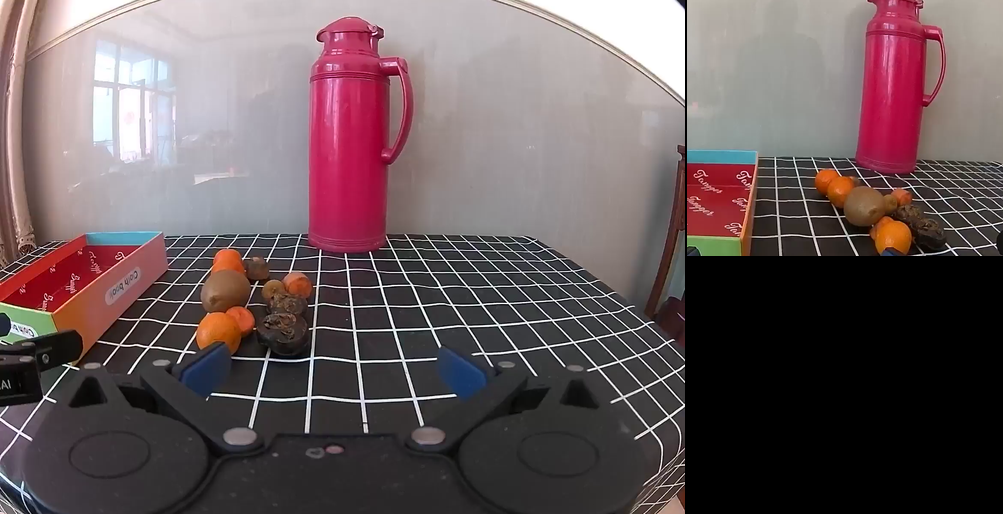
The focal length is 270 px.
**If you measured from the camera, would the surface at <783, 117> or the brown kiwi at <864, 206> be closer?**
brown kiwi at <864, 206>

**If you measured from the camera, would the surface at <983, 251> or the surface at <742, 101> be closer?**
surface at <983, 251>

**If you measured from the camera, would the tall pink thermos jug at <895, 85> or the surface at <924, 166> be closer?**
tall pink thermos jug at <895, 85>

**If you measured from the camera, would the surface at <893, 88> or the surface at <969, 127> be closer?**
surface at <893, 88>

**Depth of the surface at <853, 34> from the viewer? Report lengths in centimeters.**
60.6

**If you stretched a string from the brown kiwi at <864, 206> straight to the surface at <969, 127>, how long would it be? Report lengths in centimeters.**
55.3

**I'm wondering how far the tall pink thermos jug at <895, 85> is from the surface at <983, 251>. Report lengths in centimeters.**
33.9

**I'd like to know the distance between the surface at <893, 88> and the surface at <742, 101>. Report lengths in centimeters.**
32.0

